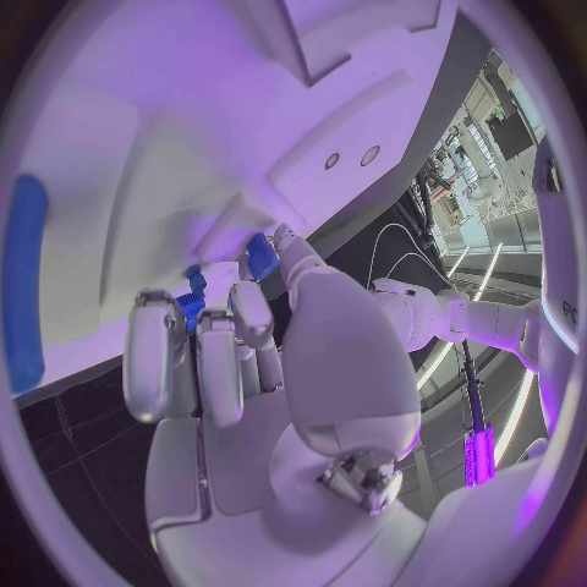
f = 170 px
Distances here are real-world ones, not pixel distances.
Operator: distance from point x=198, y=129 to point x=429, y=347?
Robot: 169.6 centimeters.
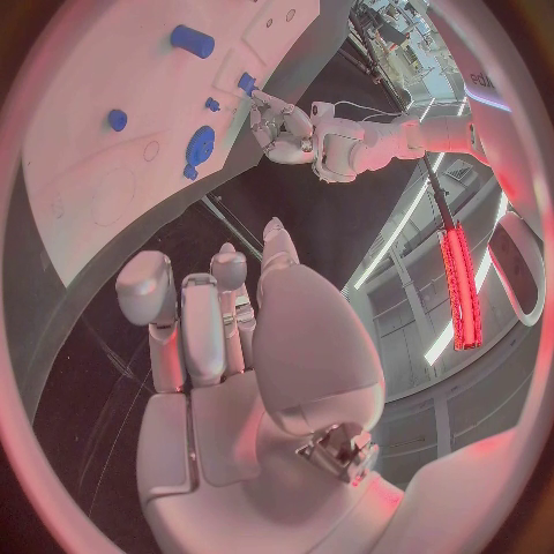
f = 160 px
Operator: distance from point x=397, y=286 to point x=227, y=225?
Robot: 298.1 centimeters.
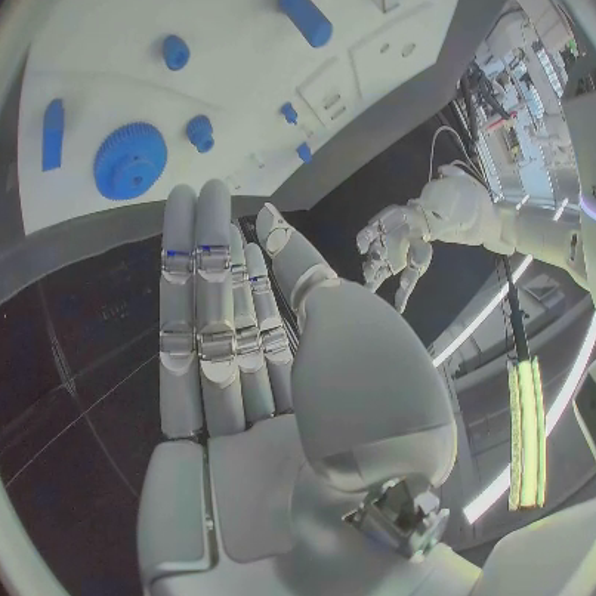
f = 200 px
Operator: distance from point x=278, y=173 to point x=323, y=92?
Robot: 17.4 centimeters.
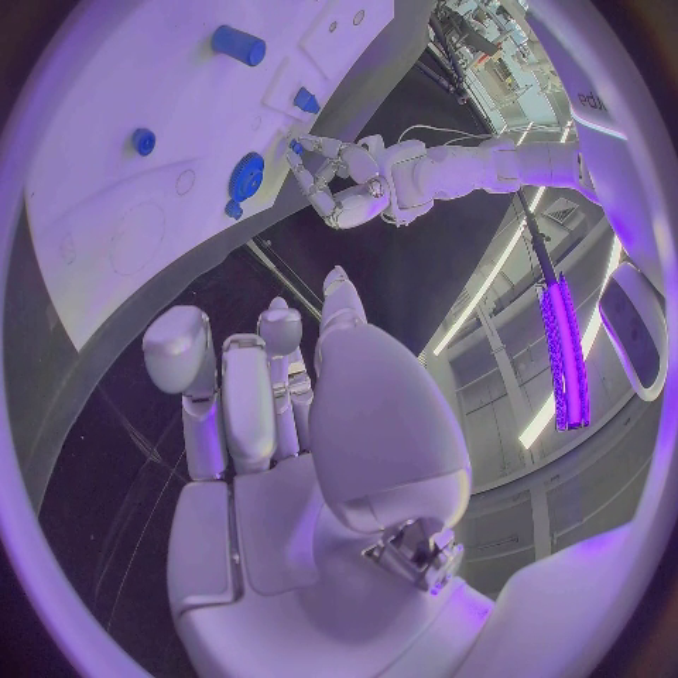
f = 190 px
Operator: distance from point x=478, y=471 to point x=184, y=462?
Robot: 307.6 centimeters.
